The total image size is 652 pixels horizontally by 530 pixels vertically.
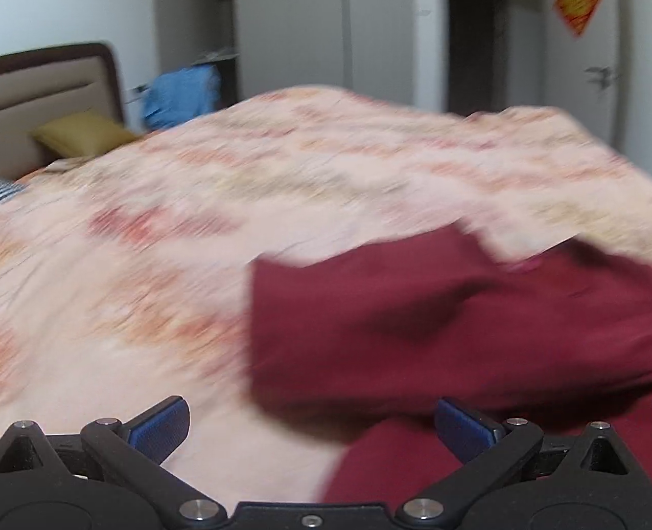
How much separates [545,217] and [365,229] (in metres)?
0.267

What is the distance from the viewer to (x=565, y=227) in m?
0.446

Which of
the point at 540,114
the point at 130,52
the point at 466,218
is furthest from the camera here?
the point at 130,52

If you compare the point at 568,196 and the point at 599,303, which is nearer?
the point at 599,303

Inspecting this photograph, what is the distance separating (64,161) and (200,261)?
1.296 meters

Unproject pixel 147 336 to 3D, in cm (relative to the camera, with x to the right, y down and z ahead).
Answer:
(-13.2, 5.1, 26.0)

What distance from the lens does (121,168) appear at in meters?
0.751

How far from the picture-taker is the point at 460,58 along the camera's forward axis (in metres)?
3.621

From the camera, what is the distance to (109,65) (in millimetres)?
1629

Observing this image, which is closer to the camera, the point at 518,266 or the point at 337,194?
the point at 518,266

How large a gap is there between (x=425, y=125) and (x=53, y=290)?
1.129 metres

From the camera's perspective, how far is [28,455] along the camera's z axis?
6.9 cm

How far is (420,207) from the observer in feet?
1.612

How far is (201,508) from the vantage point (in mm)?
56

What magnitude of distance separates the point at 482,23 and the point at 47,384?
4.665 meters

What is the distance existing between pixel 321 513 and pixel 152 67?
291.0 centimetres

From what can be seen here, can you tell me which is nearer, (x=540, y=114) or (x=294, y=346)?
(x=294, y=346)

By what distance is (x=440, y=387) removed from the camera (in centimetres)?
20.3

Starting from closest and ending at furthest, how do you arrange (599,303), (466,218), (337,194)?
(599,303)
(466,218)
(337,194)

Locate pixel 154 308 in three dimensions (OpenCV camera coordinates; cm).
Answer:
(-13.9, 3.3, 28.9)

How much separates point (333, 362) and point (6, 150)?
1615mm

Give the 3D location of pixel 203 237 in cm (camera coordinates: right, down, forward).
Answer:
(-13.6, -3.3, 41.2)

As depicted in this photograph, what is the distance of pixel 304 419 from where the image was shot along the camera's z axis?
205 millimetres
